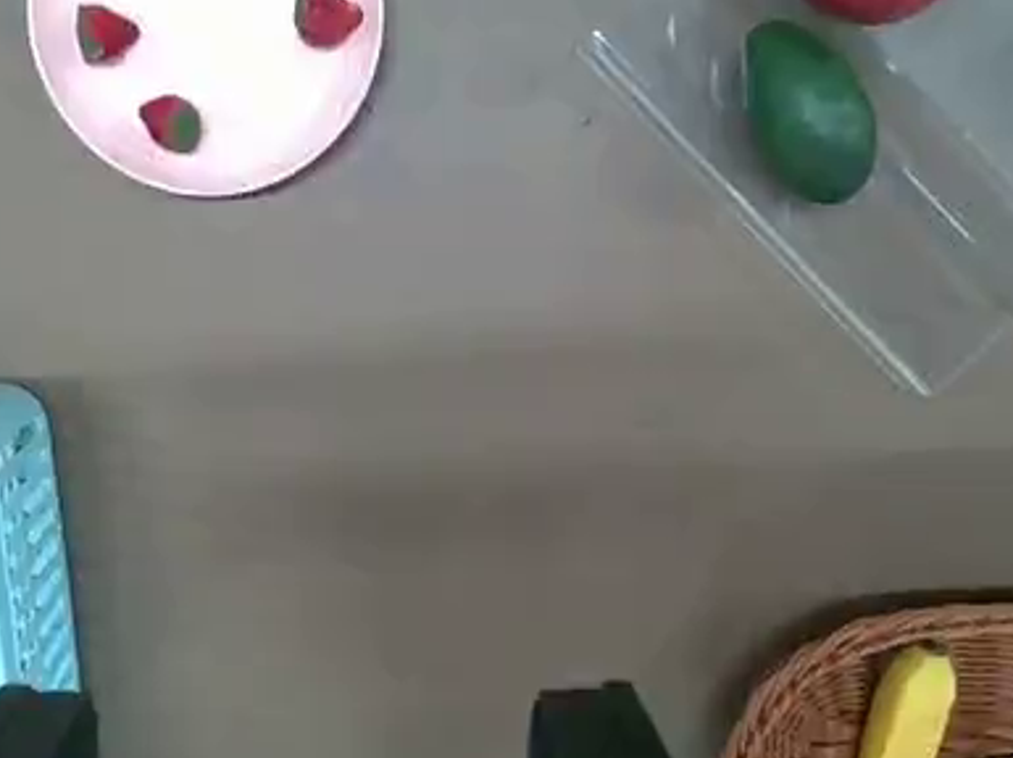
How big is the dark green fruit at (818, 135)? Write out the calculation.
Actual size ≈ 9.8 cm
Opposite edges: (763, 25), (849, 197)
Apparent size = √((849 − 763)² + (197 − 25)²) = 192 px
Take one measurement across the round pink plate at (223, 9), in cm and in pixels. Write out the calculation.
Actual size ≈ 19.8 cm
Opposite edges: (30, 9), (382, 9)
Apparent size = 382 − 30 = 352 px
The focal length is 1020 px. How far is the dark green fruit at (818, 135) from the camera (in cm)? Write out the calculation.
Depth = focal length × actual size ÷ apparent size = 1020 × 9.8 ÷ 192 = 52.1 cm
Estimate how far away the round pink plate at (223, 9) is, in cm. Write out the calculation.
Depth = focal length × actual size ÷ apparent size = 1020 × 19.8 ÷ 352 = 57.4 cm
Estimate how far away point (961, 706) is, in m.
0.650
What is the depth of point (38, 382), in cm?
63.3
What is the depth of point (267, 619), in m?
0.662
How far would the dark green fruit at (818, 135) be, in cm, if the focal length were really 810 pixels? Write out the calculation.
Depth = focal length × actual size ÷ apparent size = 810 × 9.8 ÷ 192 = 41.3 cm
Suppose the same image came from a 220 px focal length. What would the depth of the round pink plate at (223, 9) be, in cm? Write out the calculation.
Depth = focal length × actual size ÷ apparent size = 220 × 19.8 ÷ 352 = 12.4 cm
